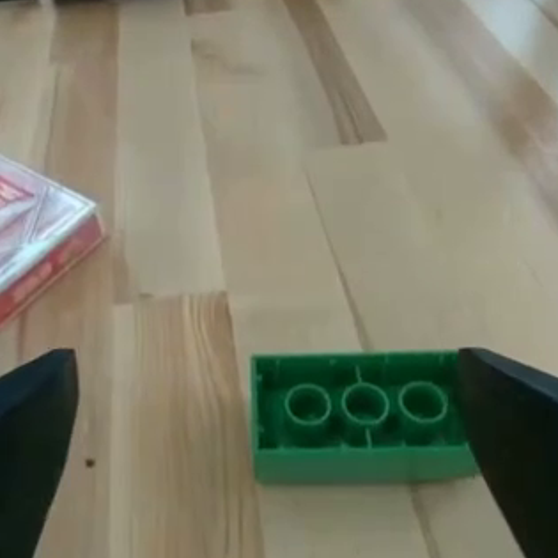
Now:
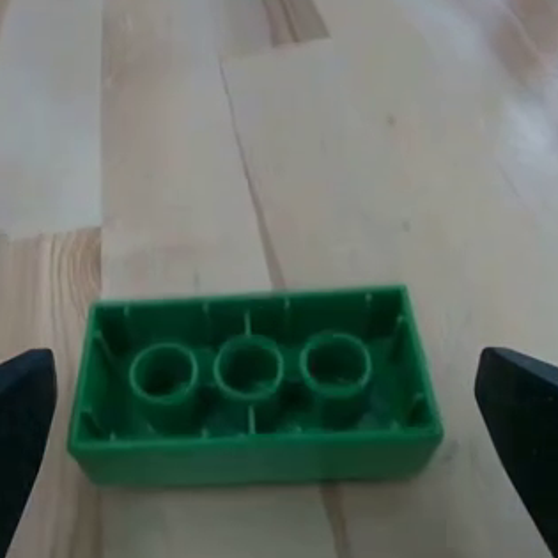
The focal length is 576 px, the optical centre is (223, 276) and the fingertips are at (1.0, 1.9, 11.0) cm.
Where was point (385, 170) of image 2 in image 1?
[437, 255]
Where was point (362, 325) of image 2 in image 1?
[438, 377]
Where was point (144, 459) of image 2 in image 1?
[296, 463]
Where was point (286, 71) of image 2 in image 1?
[354, 167]
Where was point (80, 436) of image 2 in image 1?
[258, 446]
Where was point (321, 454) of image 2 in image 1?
[411, 462]
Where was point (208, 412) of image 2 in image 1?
[334, 431]
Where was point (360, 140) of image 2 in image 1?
[416, 229]
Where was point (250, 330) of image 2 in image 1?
[360, 377]
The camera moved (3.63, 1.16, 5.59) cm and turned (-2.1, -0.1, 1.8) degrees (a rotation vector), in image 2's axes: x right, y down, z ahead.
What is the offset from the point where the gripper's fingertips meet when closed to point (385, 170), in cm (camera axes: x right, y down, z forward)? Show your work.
Match in image 1: (437, 255)
Lens distortion: small
Without the rotation = (437, 255) rotated by (2.1, 0.1, -1.8) degrees = (438, 227)
Parallax in y = 227 - 170 = 57 px
Pixels from centre = 227 - 276 = -49 px
Depth = (focal length * move down - pixels from centre * move ahead) / parallax = (576 * 1.16 - (-49) * 5.59) / 57 = (668.16 - (-273.91)) / 57 = 942.07 / 57 = 16.5 cm
Right of the camera = (x - centre x) * depth / focal length = (385 - 223) * 16.5 / 576 = 4.6 cm
Down from the camera = (y - centre y) * depth / focal length = (170 - 276) * 16.5 / 576 = -3.0 cm
From the fingertips = (right, down, depth) - fingertips = (4.6, -3.0, 16.5) - (1.0, 1.9, 11.0) = (3.6, -4.9, 5.5) cm
Would closing now pinch that exact spot? no
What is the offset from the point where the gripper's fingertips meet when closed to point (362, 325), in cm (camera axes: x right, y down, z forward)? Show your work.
Match in image 1: (438, 377)
Lens distortion: small
Without the rotation = (438, 377) rotated by (2.1, 0.1, -1.8) degrees = (441, 349)
Parallax in x = 441 - 362 = 79 px
Pixels from centre = 441 - 223 = 218 px
Depth = (focal length * move right - pixels from centre * move ahead) / parallax = (576 * 3.63 - 218 * 5.59) / 79 = (2090.88 - 1218.62) / 79 = 872.26 / 79 = 11.0 cm
Right of the camera = (x - centre x) * depth / focal length = (362 - 223) * 11.0 / 576 = 2.7 cm
Down from the camera = (y - centre y) * depth / focal length = (325 - 276) * 11.0 / 576 = 0.9 cm
From the fingertips = (right, down, depth) - fingertips = (2.7, 0.9, 11.0) - (1.0, 1.9, 11.0) = (1.7, -1.0, 0.0) cm
Would closing now pinch that exact spot? yes
